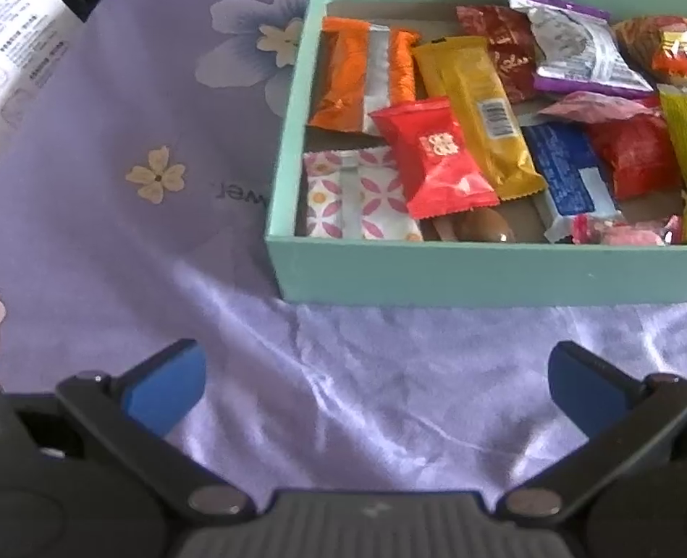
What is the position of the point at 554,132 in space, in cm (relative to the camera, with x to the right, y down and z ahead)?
(12.3, -8.4, 28.8)

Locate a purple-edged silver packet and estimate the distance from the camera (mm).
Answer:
(574, 50), 289 mm

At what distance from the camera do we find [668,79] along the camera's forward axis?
300 mm

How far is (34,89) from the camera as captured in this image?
0.443m

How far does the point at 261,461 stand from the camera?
0.228m

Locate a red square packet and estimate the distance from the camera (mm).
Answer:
(433,166), 262 mm

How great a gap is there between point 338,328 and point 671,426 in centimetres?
19.0

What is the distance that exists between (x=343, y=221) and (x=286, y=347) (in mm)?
70

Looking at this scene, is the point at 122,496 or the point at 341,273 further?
the point at 341,273

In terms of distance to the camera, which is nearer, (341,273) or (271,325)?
(341,273)

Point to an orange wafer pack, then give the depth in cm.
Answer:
[364, 79], 30.4 cm

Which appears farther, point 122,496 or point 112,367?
point 112,367

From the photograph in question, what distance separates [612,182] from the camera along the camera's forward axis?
0.273 metres

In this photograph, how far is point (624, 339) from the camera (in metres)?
0.245

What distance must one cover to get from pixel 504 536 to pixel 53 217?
12.47 inches

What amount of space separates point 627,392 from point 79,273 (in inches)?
10.76

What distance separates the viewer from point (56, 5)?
475mm

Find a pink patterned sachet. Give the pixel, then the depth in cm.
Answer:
(358,201), 27.6 cm

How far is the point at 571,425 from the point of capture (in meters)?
0.227

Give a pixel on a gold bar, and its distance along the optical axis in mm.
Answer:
[478, 111], 294 mm

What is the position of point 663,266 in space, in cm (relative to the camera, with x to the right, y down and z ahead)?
(14.7, -0.2, 21.7)

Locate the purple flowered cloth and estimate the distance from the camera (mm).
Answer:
(93, 213), 293 mm

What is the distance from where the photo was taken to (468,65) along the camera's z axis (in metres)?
0.312
